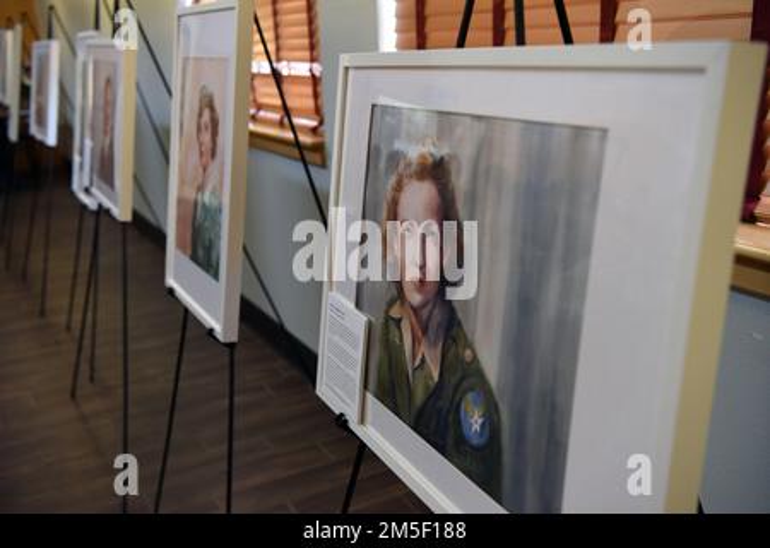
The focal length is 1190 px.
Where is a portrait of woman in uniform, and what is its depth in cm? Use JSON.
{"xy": [510, 303], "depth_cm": 137.8}
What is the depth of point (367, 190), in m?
1.620
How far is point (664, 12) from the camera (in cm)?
194.2
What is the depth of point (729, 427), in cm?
191.6
